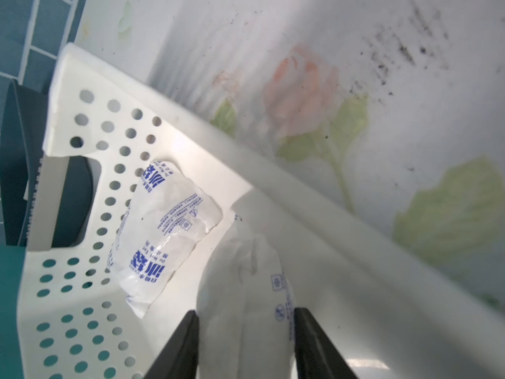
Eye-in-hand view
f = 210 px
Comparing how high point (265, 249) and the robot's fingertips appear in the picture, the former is higher.
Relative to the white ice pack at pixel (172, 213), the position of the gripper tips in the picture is lower.
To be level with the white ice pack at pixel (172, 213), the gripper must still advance 7 centimetres.
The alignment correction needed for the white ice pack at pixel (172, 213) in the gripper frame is 5 centimetres left and 1 centimetre up.
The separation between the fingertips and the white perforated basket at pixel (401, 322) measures 7 centimetres.
